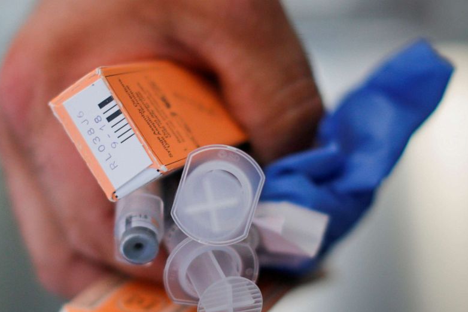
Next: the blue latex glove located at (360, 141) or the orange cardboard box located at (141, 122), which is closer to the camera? The orange cardboard box, I think.
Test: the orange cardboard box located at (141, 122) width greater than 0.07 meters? no
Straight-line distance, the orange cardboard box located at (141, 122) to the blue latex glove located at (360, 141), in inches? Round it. ~4 inches
